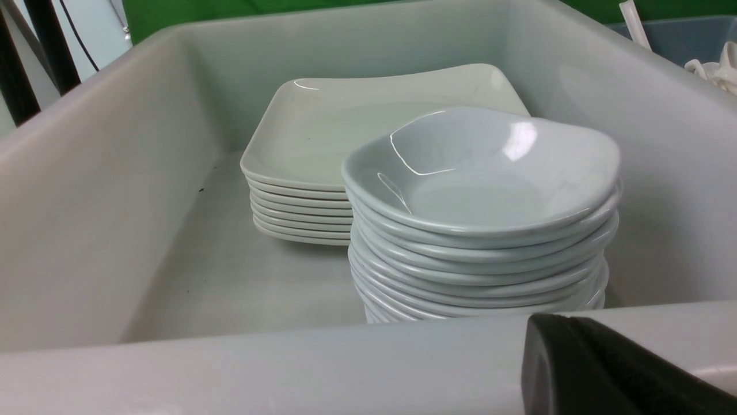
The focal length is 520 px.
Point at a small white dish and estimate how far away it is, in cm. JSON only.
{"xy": [482, 172], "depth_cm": 30.5}
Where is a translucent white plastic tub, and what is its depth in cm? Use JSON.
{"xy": [139, 261], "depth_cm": 40.4}
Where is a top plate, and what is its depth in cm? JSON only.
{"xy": [329, 114], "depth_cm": 52.3}
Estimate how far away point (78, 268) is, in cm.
32.9
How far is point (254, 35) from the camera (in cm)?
56.5
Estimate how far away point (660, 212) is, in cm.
29.9
